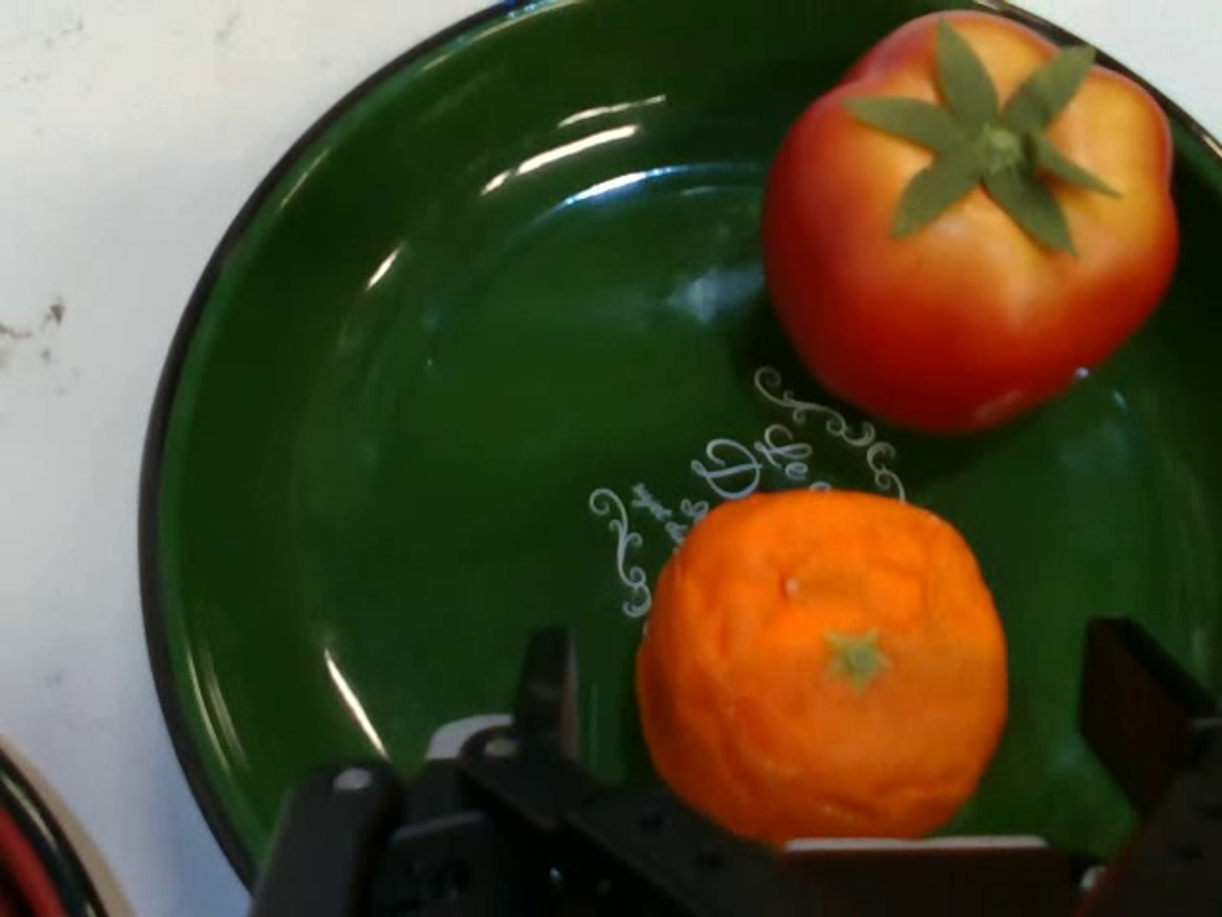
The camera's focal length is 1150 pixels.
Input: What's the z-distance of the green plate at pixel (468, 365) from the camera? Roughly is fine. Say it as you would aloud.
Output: twenty-five centimetres
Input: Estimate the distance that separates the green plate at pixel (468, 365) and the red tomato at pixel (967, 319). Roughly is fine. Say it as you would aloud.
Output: ten centimetres
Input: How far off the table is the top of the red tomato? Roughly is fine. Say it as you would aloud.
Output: six centimetres
